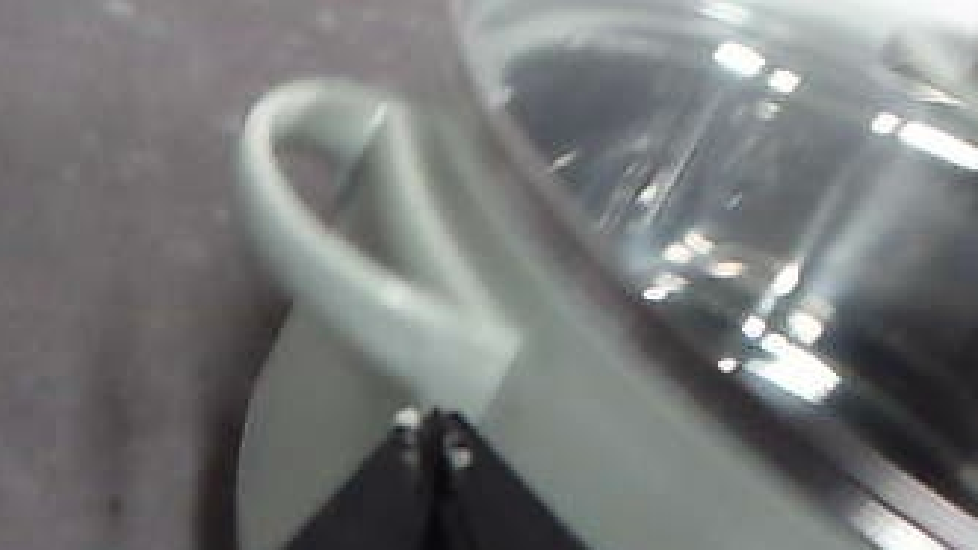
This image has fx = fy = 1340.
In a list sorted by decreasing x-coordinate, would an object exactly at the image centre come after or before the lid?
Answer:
after
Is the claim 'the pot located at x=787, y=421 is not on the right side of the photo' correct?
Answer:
no
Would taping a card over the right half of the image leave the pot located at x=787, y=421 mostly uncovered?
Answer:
no
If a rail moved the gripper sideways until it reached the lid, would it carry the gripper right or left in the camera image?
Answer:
right
